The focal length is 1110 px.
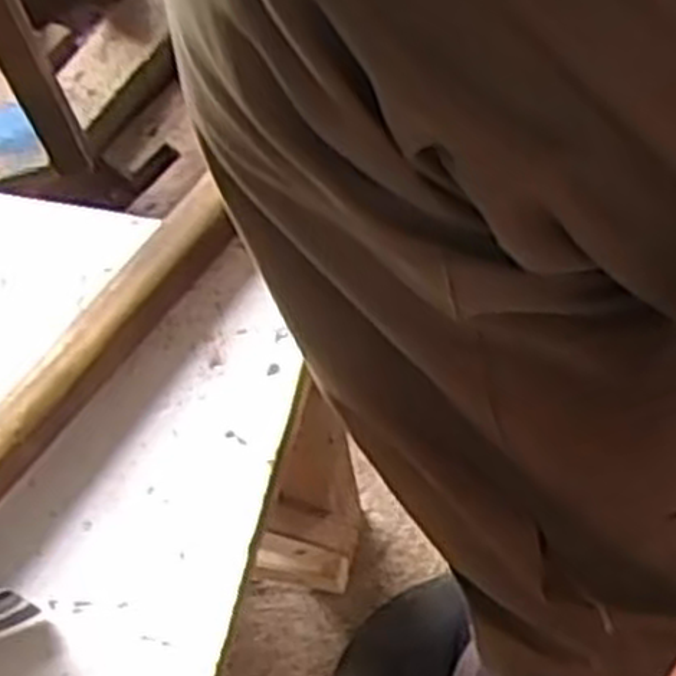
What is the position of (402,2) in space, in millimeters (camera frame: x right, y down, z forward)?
(16, -77, 274)

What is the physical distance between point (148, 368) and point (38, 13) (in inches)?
20.27

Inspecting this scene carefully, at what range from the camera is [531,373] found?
0.37m

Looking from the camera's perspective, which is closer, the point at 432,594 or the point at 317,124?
the point at 317,124

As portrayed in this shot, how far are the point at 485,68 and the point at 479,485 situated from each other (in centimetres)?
19.3

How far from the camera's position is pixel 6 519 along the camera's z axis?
0.41 metres

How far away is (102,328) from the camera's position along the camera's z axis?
0.42 m

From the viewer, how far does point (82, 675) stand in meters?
0.39

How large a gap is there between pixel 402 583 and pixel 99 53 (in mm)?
419

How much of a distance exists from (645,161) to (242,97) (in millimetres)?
107

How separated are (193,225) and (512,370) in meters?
0.14

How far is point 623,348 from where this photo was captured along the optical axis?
37.8 cm

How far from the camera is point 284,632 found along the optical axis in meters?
0.65

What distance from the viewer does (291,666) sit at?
63.9 centimetres

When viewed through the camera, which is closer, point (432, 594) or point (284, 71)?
point (284, 71)

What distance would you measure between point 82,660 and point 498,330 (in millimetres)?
186

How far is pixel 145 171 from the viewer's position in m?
0.81

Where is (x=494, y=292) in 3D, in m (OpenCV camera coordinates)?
(0.048, -0.013, 0.345)

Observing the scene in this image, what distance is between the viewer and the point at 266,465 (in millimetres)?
416

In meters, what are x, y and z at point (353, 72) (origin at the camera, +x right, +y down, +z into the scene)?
(0.004, -0.064, 0.285)
